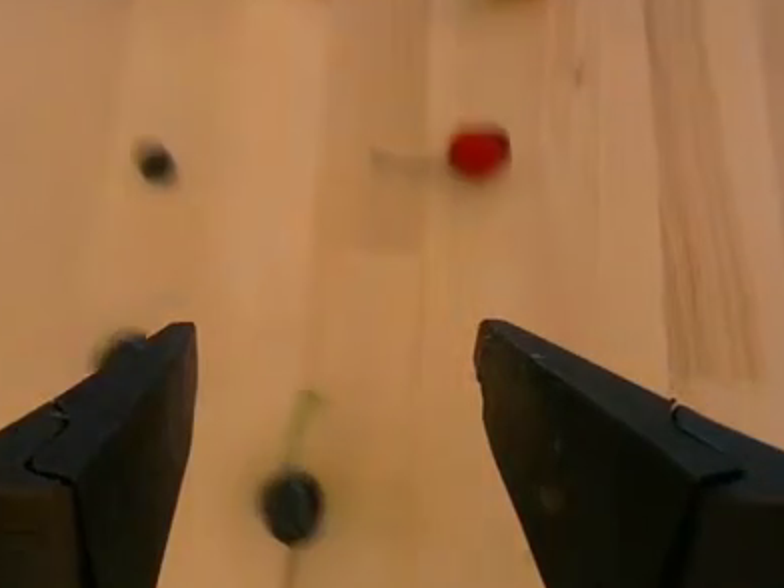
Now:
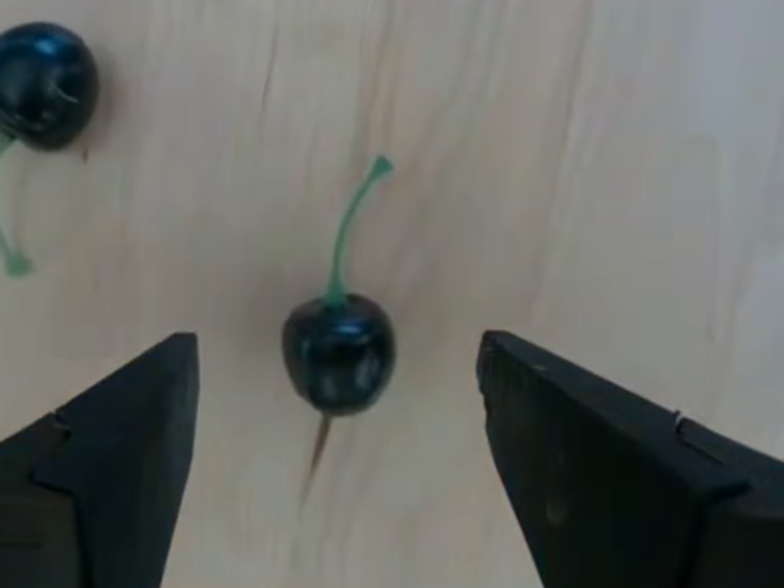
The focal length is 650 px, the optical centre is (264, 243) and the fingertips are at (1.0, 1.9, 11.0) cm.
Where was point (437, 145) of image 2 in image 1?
[342, 382]
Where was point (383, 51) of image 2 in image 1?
[311, 334]
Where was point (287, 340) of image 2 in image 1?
[261, 499]
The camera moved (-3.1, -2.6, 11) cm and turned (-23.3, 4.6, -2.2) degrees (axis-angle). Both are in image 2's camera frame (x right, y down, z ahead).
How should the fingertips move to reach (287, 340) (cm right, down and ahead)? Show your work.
In image 1: (261, 499)
Lens distortion: small
With the camera's turn undone = (261, 499) rotated by (23.3, -4.6, 2.2) degrees = (206, 222)
Disparity in y = 222 − 340 = -118 px
Pixels from centre = 222 − 243 = -21 px
Depth = (focal length × move down − pixels from centre × move ahead) ÷ disparity = (650 × (-2.6) − (-21) × 11) ÷ (-118) = (-1690 − (-231)) ÷ (-118) = -1459 ÷ (-118) = 12.4 cm
Right of the camera = (x − centre x) × depth ÷ focal length = (287 − 264) × 12.4 ÷ 650 = 0.4 cm
Down from the camera = (y − centre y) × depth ÷ focal length = (340 − 243) × 12.4 ÷ 650 = 1.9 cm
Offset = (right, down, depth) − fingertips = (0.4, 1.9, 12.4) − (1.0, 1.9, 11.0) = (-0.6, 0.0, 1.4) cm
Would the fingertips close on that exact spot? maybe
